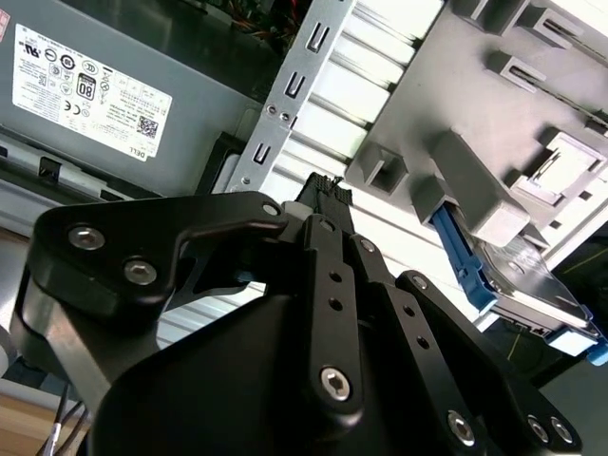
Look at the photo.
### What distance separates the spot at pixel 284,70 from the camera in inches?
approx. 6.6 inches

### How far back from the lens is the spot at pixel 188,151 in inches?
approx. 8.1 inches

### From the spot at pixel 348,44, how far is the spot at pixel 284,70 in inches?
approx. 6.9 inches

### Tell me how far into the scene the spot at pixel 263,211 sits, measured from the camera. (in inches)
approx. 4.4 inches

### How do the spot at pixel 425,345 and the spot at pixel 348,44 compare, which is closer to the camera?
the spot at pixel 425,345

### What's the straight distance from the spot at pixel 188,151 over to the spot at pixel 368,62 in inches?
approx. 7.6 inches

